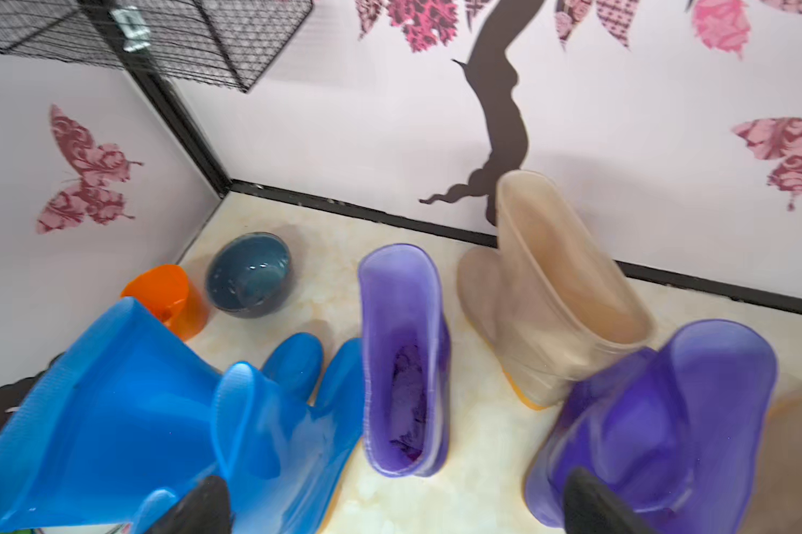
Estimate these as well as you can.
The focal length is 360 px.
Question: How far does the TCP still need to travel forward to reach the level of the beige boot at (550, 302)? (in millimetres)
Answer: ~177 mm

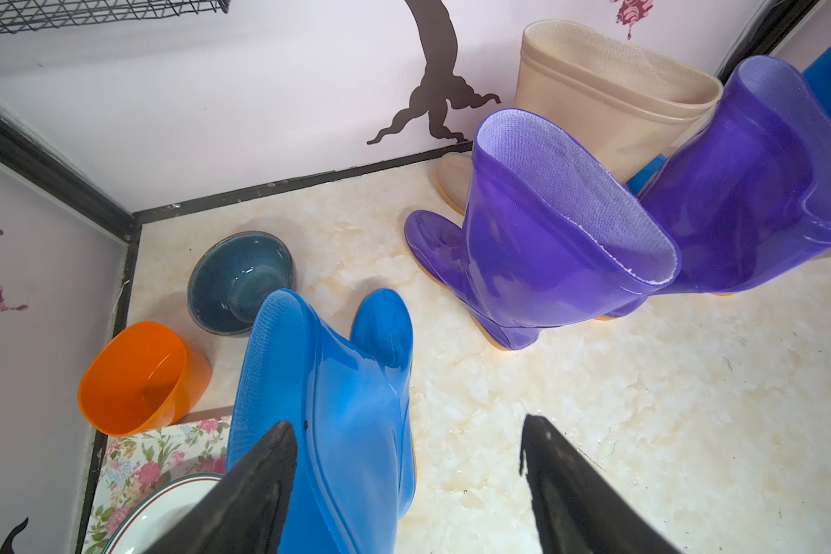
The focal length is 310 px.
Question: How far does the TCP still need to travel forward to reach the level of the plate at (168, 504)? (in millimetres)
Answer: ~139 mm

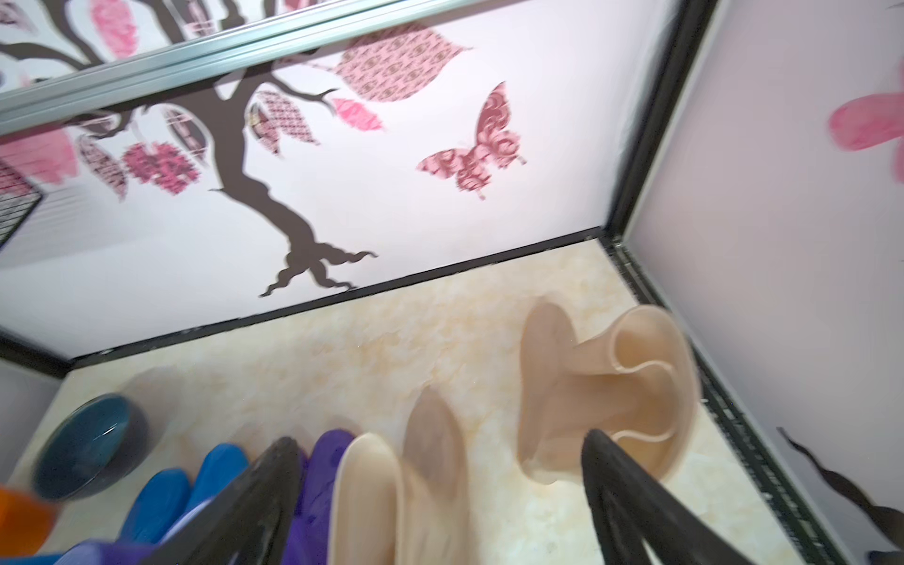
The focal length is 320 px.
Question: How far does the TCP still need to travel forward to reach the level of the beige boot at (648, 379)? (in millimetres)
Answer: ~123 mm

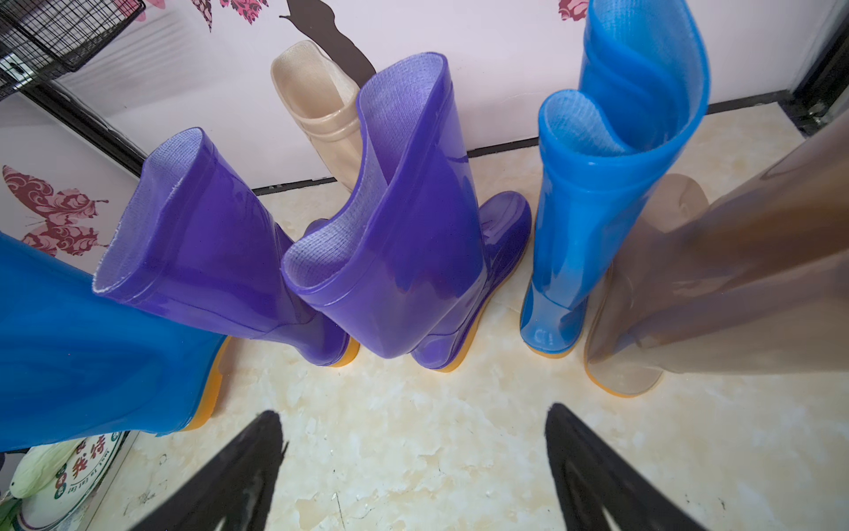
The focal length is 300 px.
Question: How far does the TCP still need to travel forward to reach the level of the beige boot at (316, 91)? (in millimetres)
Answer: ~254 mm

